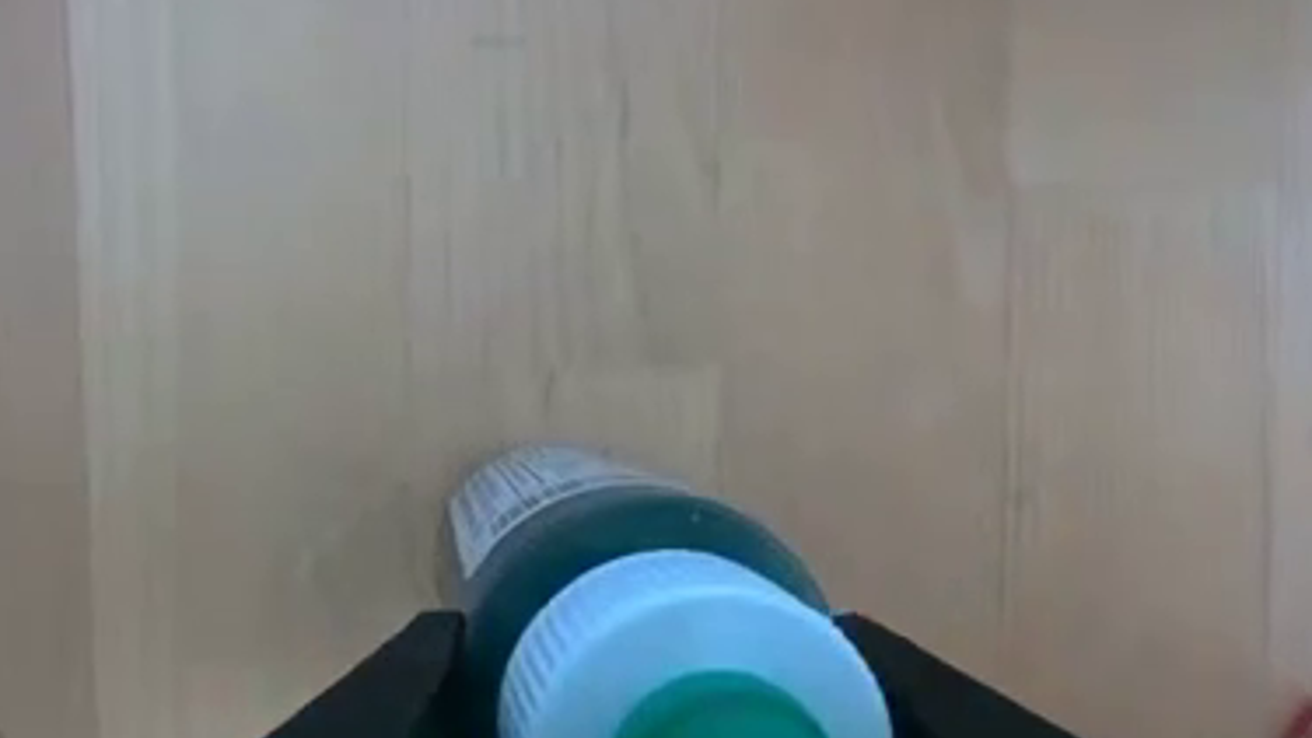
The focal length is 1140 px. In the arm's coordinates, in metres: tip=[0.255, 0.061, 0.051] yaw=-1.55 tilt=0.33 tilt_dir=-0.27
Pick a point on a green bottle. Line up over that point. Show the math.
Green bottle: at (593, 578)
Spot straight below the gripper: (636, 663)
Gap right in the picture ≈ -0.008 m
Gap up in the picture ≈ 0.011 m
Picture right, in the arm's axes = (cos(yaw), sin(yaw)) = (cos(-1.55), sin(-1.55)) = (0.021, -1.000)
Picture up, in the arm's axes = (-sin(yaw), cos(yaw)) = (1.000, 0.021)
Move = gap right × picture right + gap up × picture up = -0.008 × (0.021, -1.000) + 0.011 × (1.000, 0.021) = (0.011, 0.008) m
Goal = tip + move = (0.255, 0.061) + (0.011, 0.008) = (0.266, 0.069) m
Length of the move = √(0.011² + 0.008²) = 0.014 m
Lined up before moving (within 0.02 m)? 0.014 < 0.02, so yes
